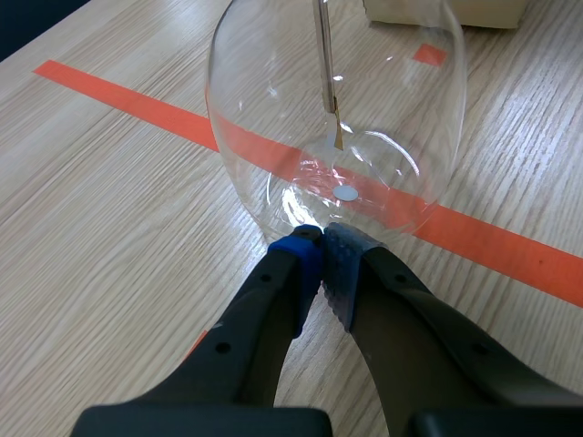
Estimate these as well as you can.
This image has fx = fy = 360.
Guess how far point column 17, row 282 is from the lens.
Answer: 190 mm
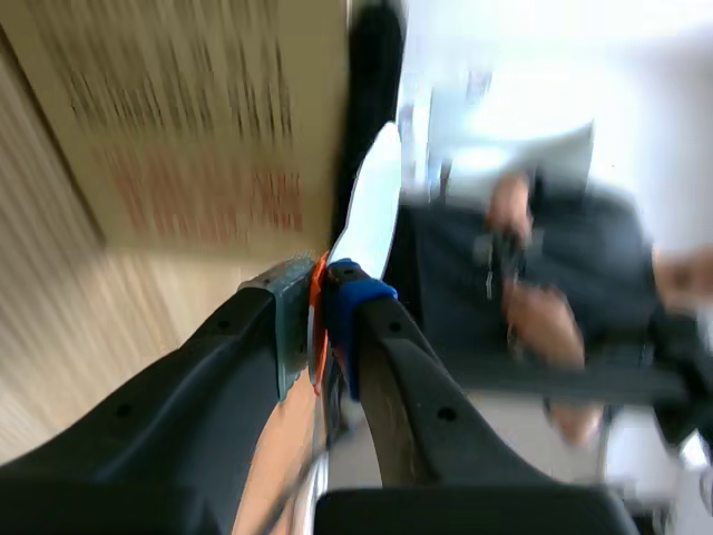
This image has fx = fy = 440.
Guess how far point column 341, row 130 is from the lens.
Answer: 128 mm
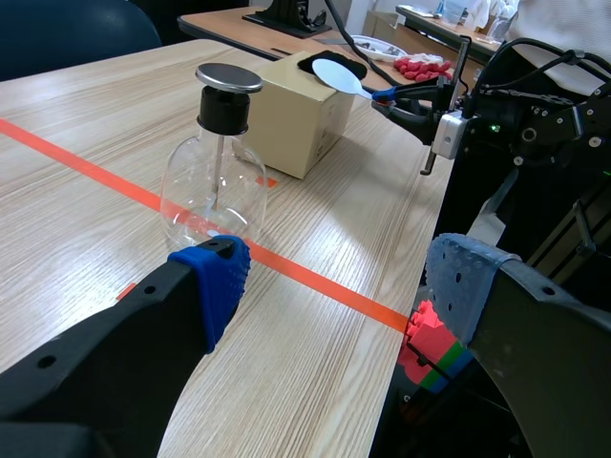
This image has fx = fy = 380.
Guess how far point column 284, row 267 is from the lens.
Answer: 356 mm
